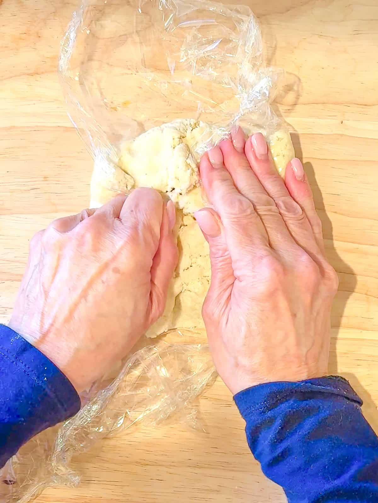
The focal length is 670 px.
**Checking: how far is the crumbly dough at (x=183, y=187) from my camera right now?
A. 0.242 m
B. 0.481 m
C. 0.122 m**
B

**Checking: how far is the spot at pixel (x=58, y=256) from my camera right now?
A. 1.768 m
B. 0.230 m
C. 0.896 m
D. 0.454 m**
D

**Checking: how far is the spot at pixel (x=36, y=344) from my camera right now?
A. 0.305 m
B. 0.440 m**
B

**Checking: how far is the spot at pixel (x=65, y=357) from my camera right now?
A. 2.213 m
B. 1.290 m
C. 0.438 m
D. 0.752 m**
C

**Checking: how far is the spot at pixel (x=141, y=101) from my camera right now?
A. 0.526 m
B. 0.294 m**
A

